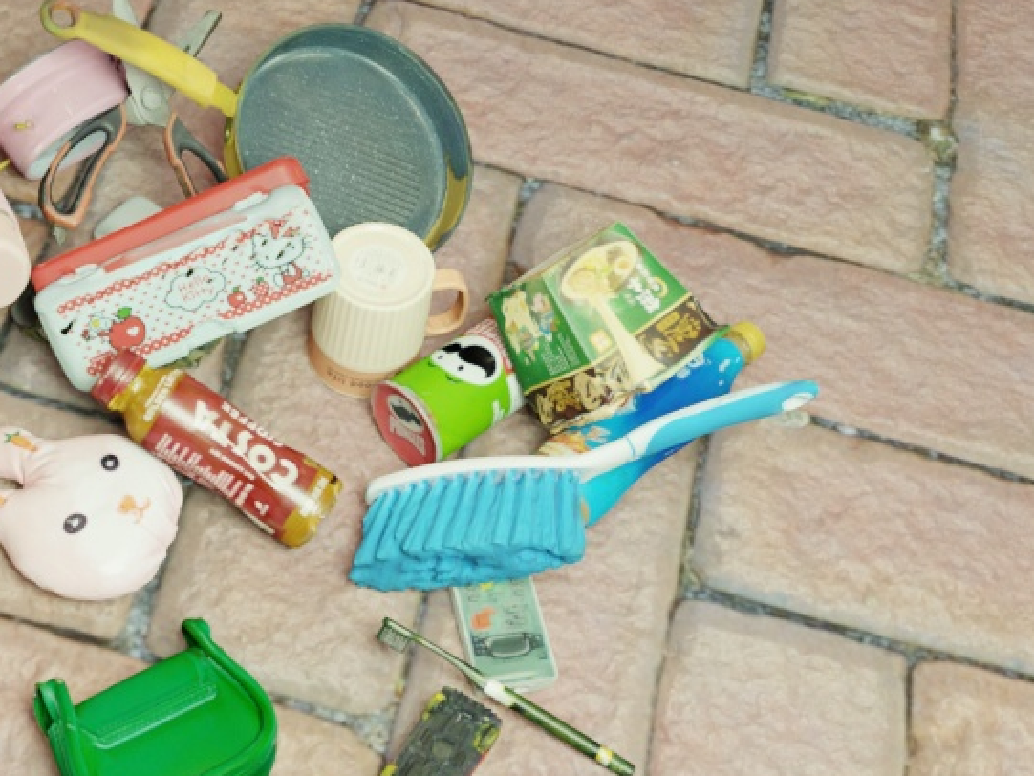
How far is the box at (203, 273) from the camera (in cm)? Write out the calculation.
Edge pixels: (47, 341), (322, 218)
Real size parallel to the image plane ≈ 20.6 cm
Apparent size = √((322 − 47)² + (341 − 218)²) = 301 px
Focal length ≈ 1750 px
Depth = focal length × real size ÷ apparent size = 1750 × 20.6 ÷ 301 = 119.8 cm
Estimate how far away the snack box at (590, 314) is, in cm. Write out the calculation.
Edge pixels: (520, 387), (685, 286)
Real size parallel to the image plane ≈ 13.1 cm
Apparent size = √((685 − 520)² + (387 − 286)²) = 193 px
Depth = focal length × real size ÷ apparent size = 1750 × 13.1 ÷ 193 = 118.8 cm
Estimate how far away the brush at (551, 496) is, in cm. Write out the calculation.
Edge pixels: (367, 506), (817, 396)
Real size parallel to the image plane ≈ 30.0 cm
Apparent size = √((817 − 367)² + (506 − 396)²) = 463 px
Depth = focal length × real size ÷ apparent size = 1750 × 30.0 ÷ 463 = 113.4 cm
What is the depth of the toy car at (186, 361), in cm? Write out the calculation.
Edge pixels: (10, 307), (209, 359)
Real size parallel to the image plane ≈ 14.7 cm
Apparent size = √((209 − 10)² + (359 − 307)²) = 206 px
Depth = focal length × real size ÷ apparent size = 1750 × 14.7 ÷ 206 = 124.9 cm
